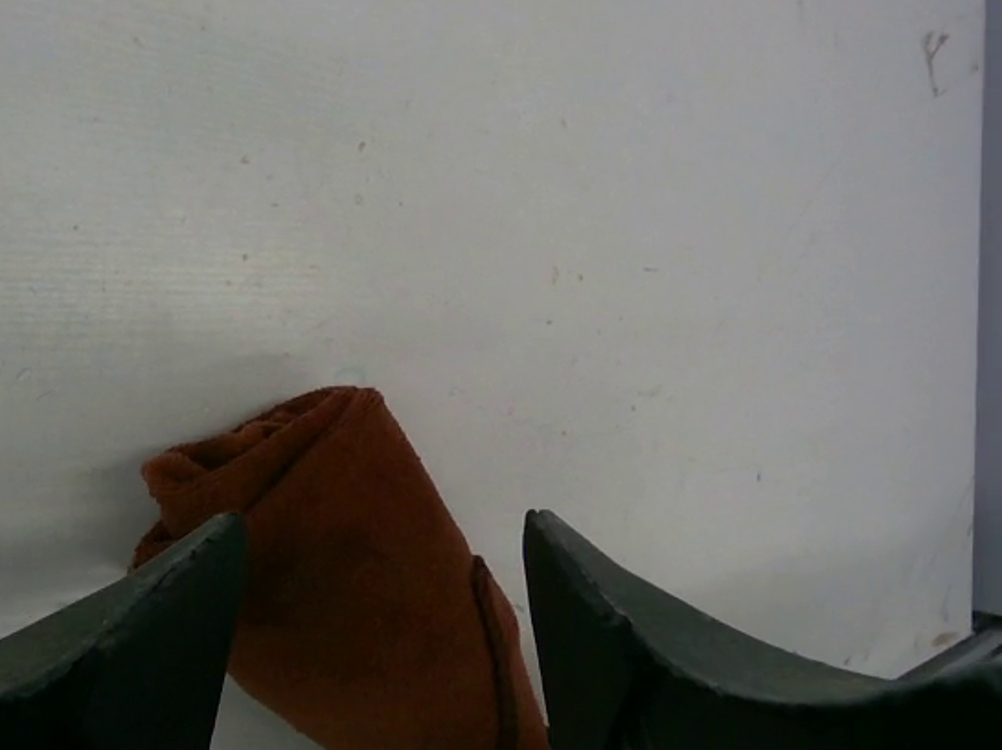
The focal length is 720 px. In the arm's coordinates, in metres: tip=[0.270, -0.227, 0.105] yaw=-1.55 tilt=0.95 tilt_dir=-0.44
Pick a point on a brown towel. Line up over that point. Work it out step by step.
Brown towel: pixel (379, 635)
Spot straight below the gripper: (287, 489)
Offset right in the picture ≈ 0.022 m
Offset up in the picture ≈ -0.040 m
Picture right, in the arm's axes = (cos(yaw), sin(yaw)) = (cos(-1.55), sin(-1.55)) = (0.021, -1.000)
Picture up, in the arm's axes = (-sin(yaw), cos(yaw)) = (1.000, 0.021)
Move = offset right × picture right + offset up × picture up = 0.022 × (0.021, -1.000) + (-0.040) × (1.000, 0.021) = (-0.040, -0.023) m
Target = tip + move = (0.270, -0.227) + (-0.040, -0.023) = (0.230, -0.250) m
Distance to move = √((-0.040)² + (-0.023)²) = 0.046 m
Lined up before the move (within 0.02 m)? 0.046 ≥ 0.02, so no
